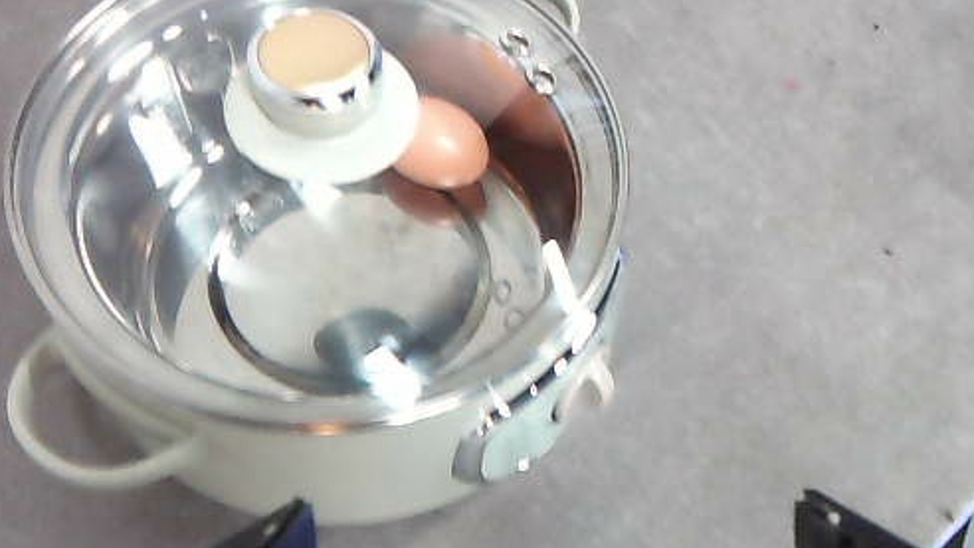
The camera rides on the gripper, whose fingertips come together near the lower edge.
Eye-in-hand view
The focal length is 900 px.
Input: Vertically, in the tool's frame, how far is it from the tool tip's line to the reddish-brown egg, in centimeters?
Output: 1.0 cm up
Input: how much do we shift the wrist sideways to center the fingers on the reddish-brown egg
Answer in centimeters.
Output: 5.5 cm left
Input: Robot: what's my move to the knob in my own frame, on all axes, in centimeters?
Output: 8.2 cm left, then 5.3 cm up, then 21.0 cm forward
Input: Which way is the pot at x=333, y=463, left or right of the gripper jaws?
Output: left
Input: How far away along the pointing direction is the pot from the gripper fingertips, in centimeters?
Output: 18.4 cm
